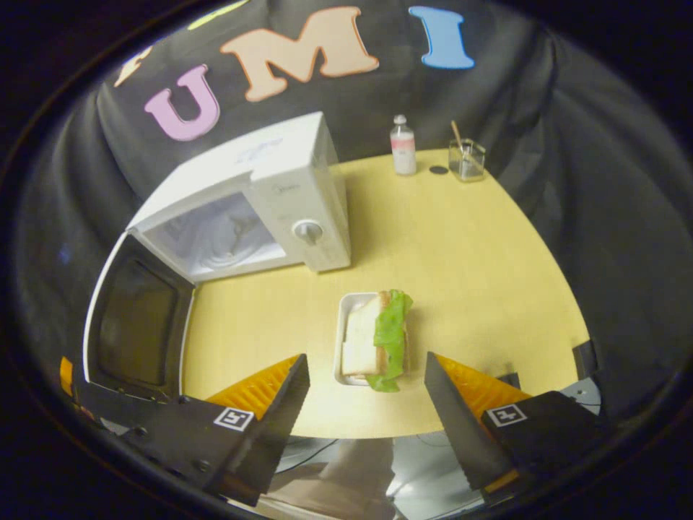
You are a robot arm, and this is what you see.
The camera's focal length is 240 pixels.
Operator: What depth does the camera see the sandwich near (375, 339) at?
Robot: It's 24.7 centimetres away.
Operator: Looking at this photo, what's the depth of the bottle near (403, 146)?
Robot: Depth: 50.0 centimetres.
Operator: I need to know if point (443, 103) is closer than 20 centimetres to the camera.
Robot: no
Operator: For this image, determine the depth of the bench near (479, 267).
Robot: That's 37.8 centimetres.
Operator: How far does the camera sit from point (527, 198)?
Robot: It's roughly 72.8 centimetres from the lens.
Operator: I'd like the distance from the camera to point (495, 268).
Robot: Maybe 36.8 centimetres.
